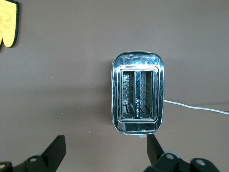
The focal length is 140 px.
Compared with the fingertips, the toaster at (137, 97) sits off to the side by 7.9 centimetres to the right.
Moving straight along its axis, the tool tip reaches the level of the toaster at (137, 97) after 24.4 centimetres.
